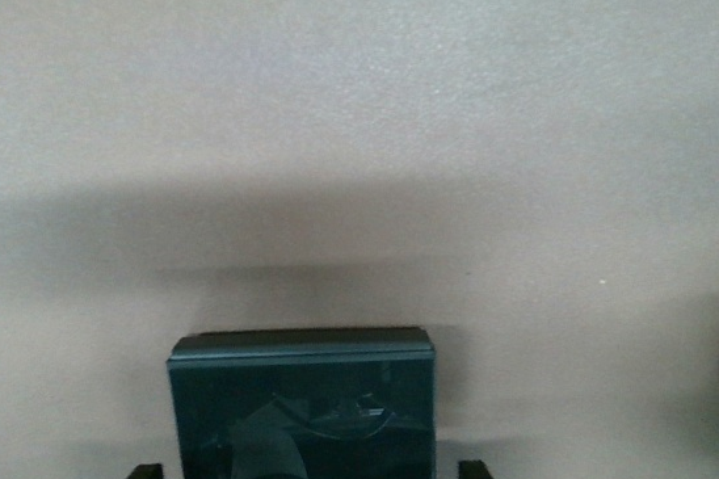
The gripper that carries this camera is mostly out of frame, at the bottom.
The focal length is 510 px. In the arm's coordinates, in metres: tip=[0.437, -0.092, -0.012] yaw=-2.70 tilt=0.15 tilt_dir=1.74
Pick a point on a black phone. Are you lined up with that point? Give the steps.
Black phone: at (305, 459)
Where the gripper would land: (312, 473)
Offset right in the picture ≈ 0.001 m
Offset up in the picture ≈ 0.022 m
Picture right, in the arm's axes = (cos(yaw), sin(yaw)) = (cos(-2.70), sin(-2.70)) = (-0.904, -0.427)
Picture up, in the arm's axes = (-sin(yaw), cos(yaw)) = (0.427, -0.904)
Move = offset right · picture right + offset up · picture up = 0.001 · (-0.904, -0.427) + 0.022 · (0.427, -0.904) = (0.008, -0.020) m
Target = tip + move = (0.437, -0.092) + (0.008, -0.020) = (0.445, -0.112) m
Length of the move = √(0.008² + (-0.020)²) = 0.022 m
Lined up (within 0.02 m)? 0.022 ≥ 0.02, so no
